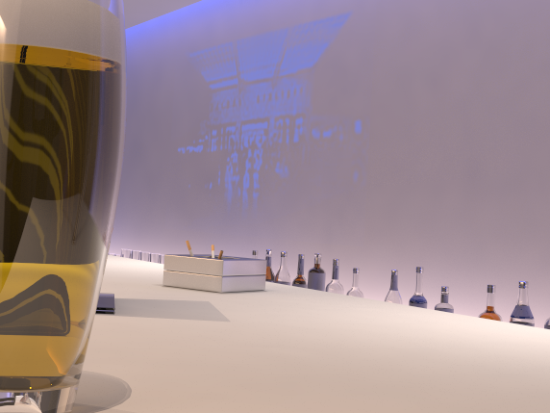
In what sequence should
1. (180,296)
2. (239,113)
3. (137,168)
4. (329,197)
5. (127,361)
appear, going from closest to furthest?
1. (127,361)
2. (180,296)
3. (329,197)
4. (239,113)
5. (137,168)

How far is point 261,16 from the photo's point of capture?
459 cm

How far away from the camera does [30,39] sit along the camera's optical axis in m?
0.44

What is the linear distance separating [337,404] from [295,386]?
0.06 m

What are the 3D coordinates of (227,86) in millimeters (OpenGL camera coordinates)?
(-272, 687, -4846)

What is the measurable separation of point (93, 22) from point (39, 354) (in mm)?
180

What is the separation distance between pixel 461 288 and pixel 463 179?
417 millimetres

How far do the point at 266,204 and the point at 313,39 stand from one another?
882mm

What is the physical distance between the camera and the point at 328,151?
4027mm

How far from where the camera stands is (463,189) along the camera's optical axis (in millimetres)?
3305

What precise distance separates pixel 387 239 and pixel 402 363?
9.62 ft

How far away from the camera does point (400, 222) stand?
11.8ft

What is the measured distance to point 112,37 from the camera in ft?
1.55

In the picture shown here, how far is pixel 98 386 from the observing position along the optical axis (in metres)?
0.56

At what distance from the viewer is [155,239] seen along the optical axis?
5.49 meters

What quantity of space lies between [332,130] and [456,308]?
1115 mm

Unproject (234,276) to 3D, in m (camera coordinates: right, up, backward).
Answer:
(-0.06, -0.11, -1.34)

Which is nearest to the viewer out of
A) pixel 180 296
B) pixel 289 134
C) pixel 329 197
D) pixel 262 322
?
pixel 262 322

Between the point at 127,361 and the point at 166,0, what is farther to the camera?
the point at 166,0

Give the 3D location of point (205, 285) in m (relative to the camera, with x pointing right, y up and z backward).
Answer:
(-0.11, -0.12, -1.33)

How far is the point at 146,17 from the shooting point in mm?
5359

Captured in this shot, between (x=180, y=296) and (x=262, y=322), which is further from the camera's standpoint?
(x=180, y=296)

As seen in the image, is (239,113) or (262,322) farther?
(239,113)
